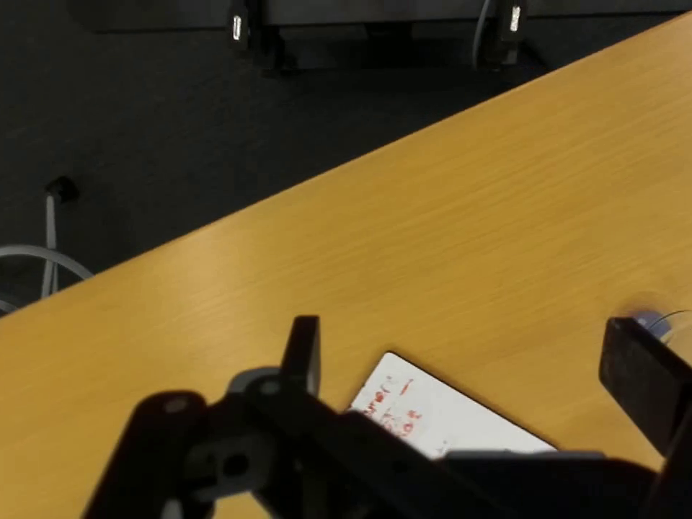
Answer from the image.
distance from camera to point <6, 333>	55.1 centimeters
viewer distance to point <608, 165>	43.7 centimeters
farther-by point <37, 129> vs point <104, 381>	96.0 centimeters
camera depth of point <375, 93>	136.6 centimeters
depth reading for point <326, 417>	9.8 centimeters
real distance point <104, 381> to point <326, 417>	52.5 centimeters
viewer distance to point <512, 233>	46.2 centimeters
